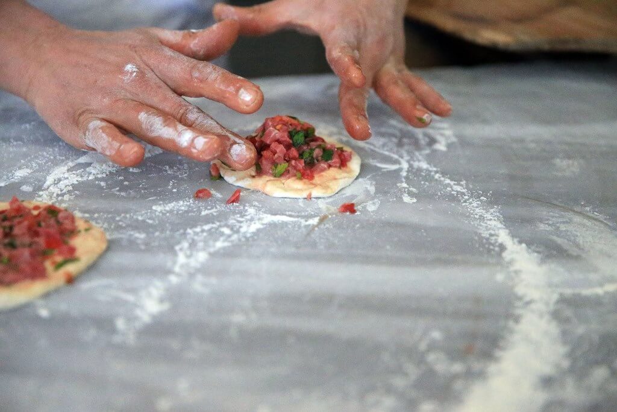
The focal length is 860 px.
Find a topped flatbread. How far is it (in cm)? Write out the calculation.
Position in the image: (294, 161)
Edge pixels: (214, 161), (360, 163)
Size in the image = sqrt((360 - 214)^2 + (163 - 161)^2) = 146 px
Actual size: about 10.4 cm
Depth = focal length * actual size / size in the image = 860 * 10.4 / 146 = 61.3 cm
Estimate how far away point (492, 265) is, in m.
0.54
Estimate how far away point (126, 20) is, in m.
0.75
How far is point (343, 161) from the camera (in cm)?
63.0
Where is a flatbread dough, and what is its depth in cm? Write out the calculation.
Position in the image: (294, 184)
Edge pixels: (225, 180), (357, 175)
Size in the image = sqrt((357 - 225)^2 + (180 - 175)^2) = 132 px
Actual size: about 9.3 cm
Depth = focal length * actual size / size in the image = 860 * 9.3 / 132 = 60.6 cm
